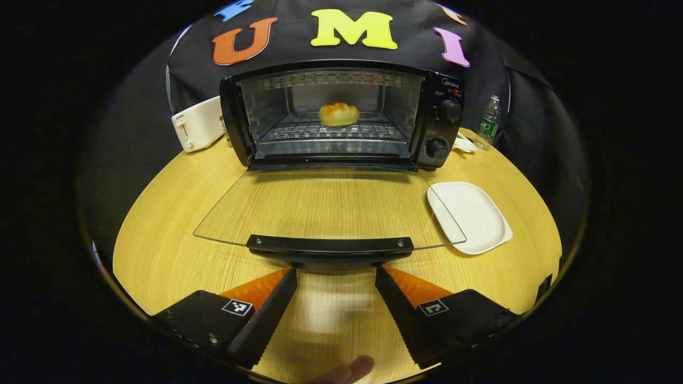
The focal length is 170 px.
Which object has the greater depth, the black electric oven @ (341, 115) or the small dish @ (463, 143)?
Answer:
the small dish
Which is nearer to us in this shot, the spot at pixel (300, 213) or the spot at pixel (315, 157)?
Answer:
the spot at pixel (300, 213)
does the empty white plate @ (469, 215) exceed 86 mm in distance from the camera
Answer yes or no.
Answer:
yes
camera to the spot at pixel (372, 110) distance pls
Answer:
364 mm
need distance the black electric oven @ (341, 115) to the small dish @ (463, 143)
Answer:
323 mm
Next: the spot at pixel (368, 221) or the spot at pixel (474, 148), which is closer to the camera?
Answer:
the spot at pixel (368, 221)
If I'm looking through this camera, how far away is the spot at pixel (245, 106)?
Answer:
187 mm
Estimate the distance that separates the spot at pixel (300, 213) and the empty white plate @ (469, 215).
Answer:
232 mm
